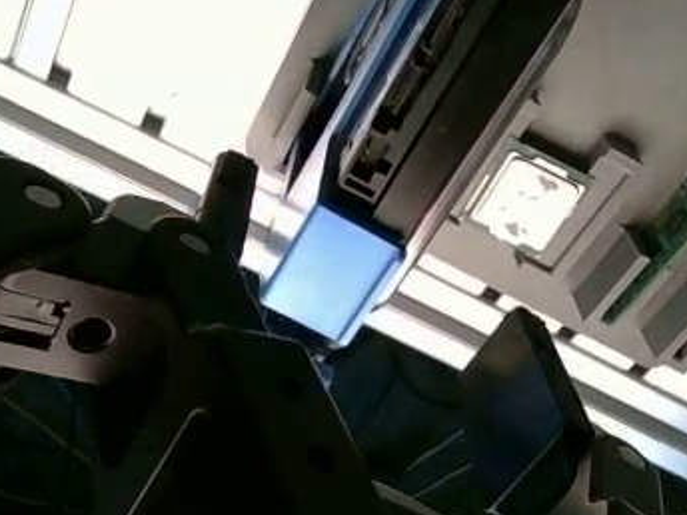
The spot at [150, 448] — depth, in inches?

roughly 3.7 inches

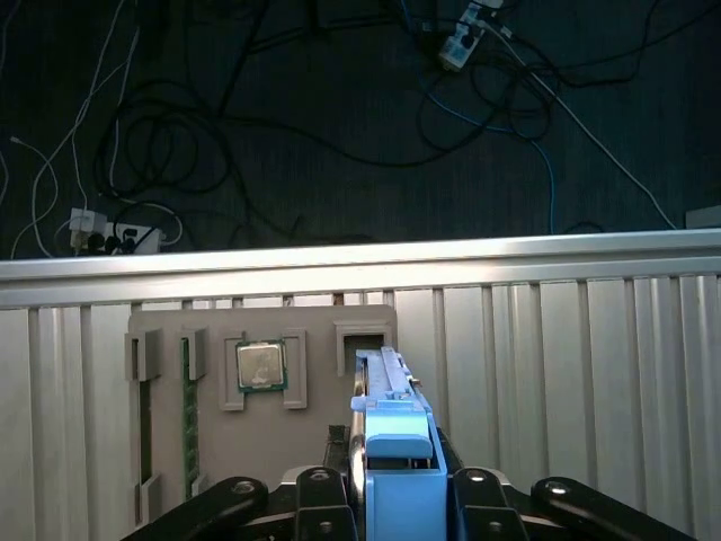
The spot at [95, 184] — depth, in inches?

roughly 47.4 inches

